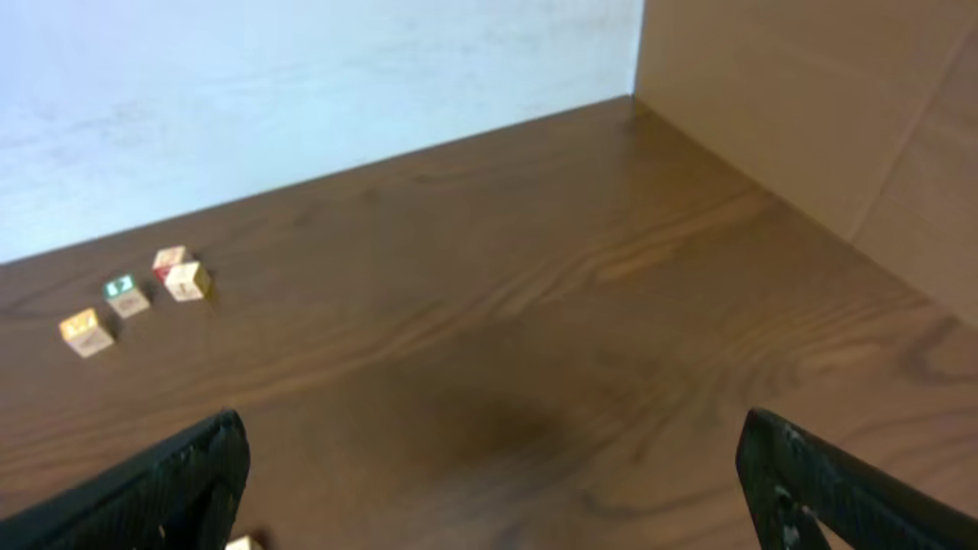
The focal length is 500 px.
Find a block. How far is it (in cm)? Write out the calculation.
Pixel: (86, 335)
Opposite edges: (76, 315), (94, 352)
Apparent size = √((94 − 76)² + (352 − 315)²) = 41 px
Physical size ≈ 4.1 cm
Distance from the camera = focal length × physical size / apparent size = 500 × 4.1 / 41 = 50.0 cm
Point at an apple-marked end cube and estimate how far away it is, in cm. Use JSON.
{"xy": [188, 280], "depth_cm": 53.0}
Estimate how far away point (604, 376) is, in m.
0.442
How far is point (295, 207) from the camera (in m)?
0.655
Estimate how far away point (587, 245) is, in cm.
56.3
